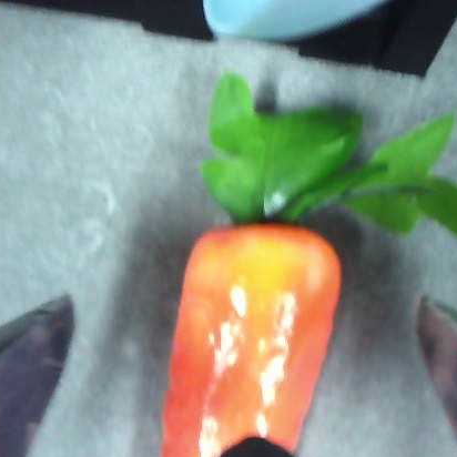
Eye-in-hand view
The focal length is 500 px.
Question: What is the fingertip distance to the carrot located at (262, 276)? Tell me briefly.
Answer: The separation between the fingertips and the carrot located at (262, 276) measures 2 centimeters.

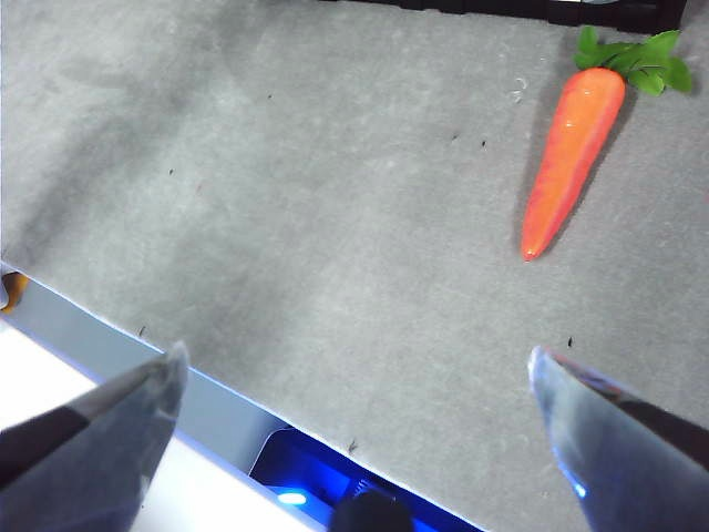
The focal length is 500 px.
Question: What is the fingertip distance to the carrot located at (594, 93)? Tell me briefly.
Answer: The separation between the fingertips and the carrot located at (594, 93) measures 29 centimeters.

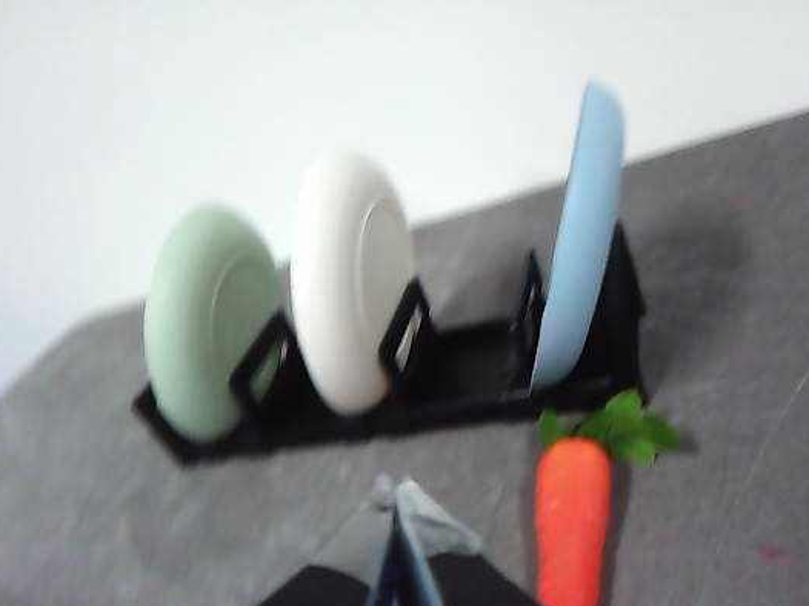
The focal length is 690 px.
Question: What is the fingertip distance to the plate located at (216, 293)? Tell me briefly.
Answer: The separation between the fingertips and the plate located at (216, 293) measures 41 centimeters.

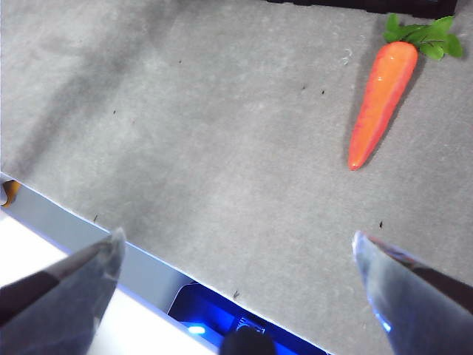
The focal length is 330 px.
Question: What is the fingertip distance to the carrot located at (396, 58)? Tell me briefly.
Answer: The separation between the fingertips and the carrot located at (396, 58) measures 29 centimeters.

